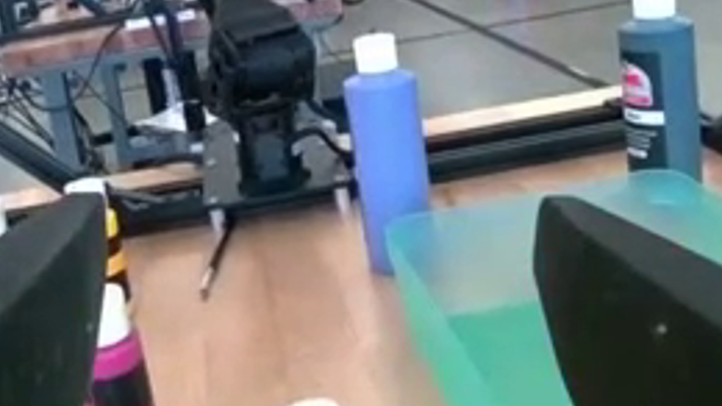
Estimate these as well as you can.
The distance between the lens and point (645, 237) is 9.7 cm.
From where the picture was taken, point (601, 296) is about 9.7 cm away.
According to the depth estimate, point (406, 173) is 60.5 cm from the camera.
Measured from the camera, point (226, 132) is 91.1 cm away.
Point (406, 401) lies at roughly 50.5 cm from the camera.
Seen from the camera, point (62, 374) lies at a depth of 8.8 cm.
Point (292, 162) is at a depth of 79.0 cm.
